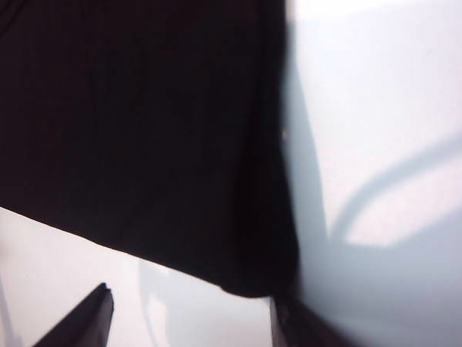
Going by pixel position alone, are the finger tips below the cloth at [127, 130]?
yes
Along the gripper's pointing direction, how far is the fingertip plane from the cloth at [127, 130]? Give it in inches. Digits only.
2.9
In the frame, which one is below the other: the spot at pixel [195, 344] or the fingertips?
the spot at pixel [195, 344]
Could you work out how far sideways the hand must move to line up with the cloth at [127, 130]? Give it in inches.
left by 1.4
